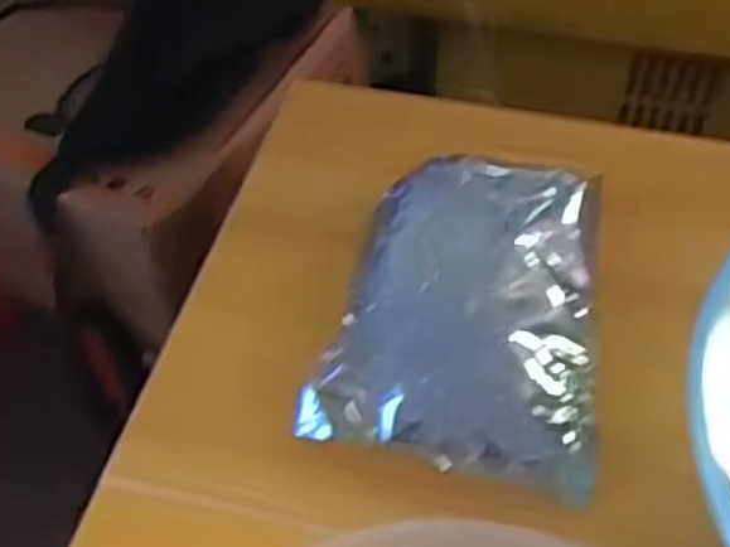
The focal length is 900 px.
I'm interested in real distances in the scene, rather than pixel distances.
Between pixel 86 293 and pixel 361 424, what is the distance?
1.095ft

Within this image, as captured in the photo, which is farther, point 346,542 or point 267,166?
point 267,166

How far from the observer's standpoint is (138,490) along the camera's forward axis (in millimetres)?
431

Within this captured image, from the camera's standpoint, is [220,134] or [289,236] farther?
[220,134]

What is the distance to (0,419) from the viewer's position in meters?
0.927

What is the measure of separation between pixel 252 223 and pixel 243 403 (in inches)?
4.00

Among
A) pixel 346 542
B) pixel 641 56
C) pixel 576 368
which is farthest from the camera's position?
pixel 641 56

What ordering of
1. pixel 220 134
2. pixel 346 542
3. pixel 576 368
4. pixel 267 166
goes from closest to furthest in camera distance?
pixel 346 542, pixel 576 368, pixel 267 166, pixel 220 134

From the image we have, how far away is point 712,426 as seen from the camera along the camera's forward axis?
31.8 cm

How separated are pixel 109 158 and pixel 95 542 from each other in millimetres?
303

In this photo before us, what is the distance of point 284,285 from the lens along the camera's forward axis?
0.517 metres

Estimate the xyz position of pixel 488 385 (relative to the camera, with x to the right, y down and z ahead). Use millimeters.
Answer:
(59, 53, 429)

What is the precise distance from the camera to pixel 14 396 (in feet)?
3.064

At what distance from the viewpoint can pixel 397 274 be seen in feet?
1.476

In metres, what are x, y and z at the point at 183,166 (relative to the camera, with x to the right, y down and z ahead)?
(-0.128, -0.075, 0.631)

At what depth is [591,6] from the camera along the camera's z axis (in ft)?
3.791

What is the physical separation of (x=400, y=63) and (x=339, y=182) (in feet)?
2.837

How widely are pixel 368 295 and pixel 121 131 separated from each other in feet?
0.917

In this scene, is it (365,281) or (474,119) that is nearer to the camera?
(365,281)

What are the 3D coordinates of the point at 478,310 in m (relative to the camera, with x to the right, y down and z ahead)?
(0.056, 0.018, 0.446)

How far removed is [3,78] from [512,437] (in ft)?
1.857

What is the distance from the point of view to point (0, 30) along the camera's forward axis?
2.463 feet

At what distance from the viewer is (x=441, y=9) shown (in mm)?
948
